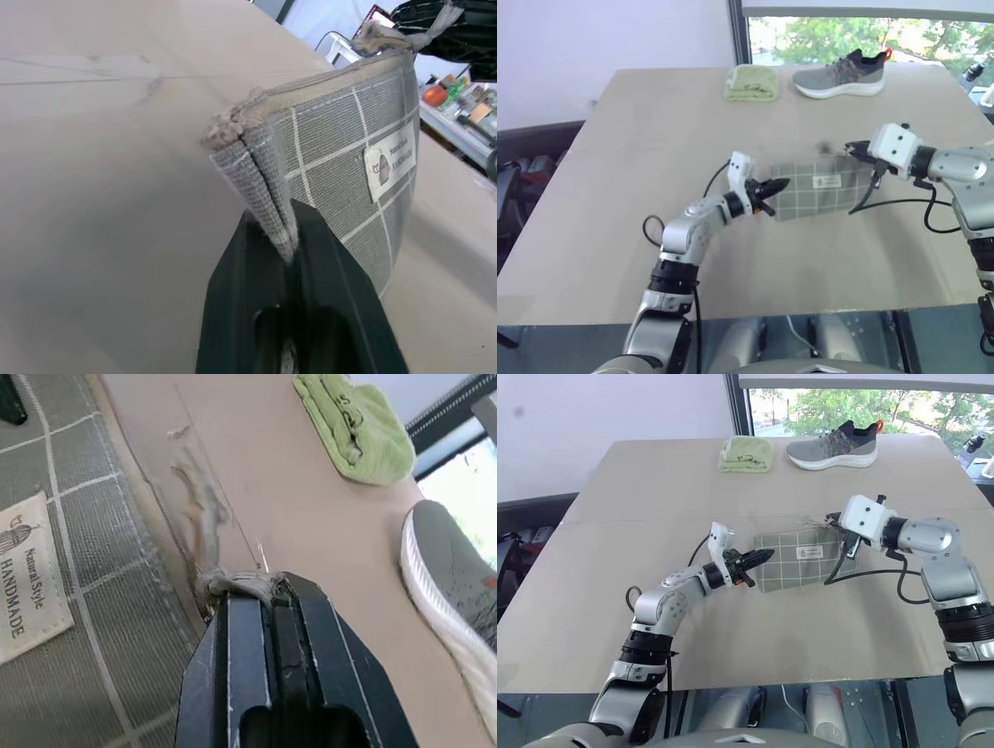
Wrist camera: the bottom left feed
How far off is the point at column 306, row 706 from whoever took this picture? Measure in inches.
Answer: 2.4 inches
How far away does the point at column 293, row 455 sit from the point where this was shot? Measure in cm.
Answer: 35.5 centimeters
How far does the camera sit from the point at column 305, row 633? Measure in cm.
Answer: 7.0 centimeters
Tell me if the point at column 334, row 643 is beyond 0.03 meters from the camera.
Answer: yes
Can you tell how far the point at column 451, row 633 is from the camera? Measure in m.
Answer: 0.315 meters
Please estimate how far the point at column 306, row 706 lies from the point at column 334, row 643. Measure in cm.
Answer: 1.2 centimeters
